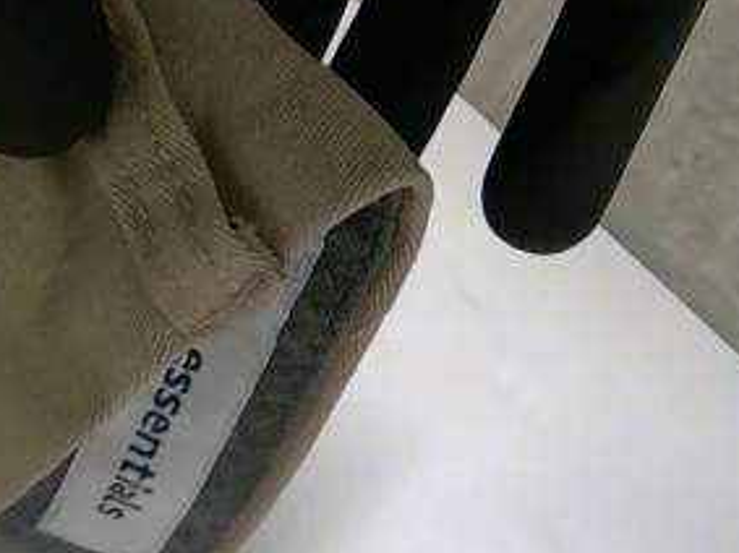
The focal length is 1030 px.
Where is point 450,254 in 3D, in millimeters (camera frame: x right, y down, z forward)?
(31, -9, 423)

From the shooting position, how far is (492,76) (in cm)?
65.7

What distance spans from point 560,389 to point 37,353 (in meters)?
0.28

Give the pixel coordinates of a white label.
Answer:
(160, 436)

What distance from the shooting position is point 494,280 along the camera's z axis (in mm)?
434

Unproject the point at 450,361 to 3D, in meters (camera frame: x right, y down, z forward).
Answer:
(0.025, 0.028, 0.347)

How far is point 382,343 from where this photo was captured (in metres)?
0.33

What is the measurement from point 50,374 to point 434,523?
15.9 cm

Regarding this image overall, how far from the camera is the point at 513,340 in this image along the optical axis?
1.300ft

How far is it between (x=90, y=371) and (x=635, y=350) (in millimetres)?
392

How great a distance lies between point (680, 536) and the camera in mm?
364

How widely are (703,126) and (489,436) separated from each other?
34.8 cm

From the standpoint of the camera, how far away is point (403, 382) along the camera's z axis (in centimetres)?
31.5

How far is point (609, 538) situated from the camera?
0.33 meters

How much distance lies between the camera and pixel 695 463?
1.410 ft
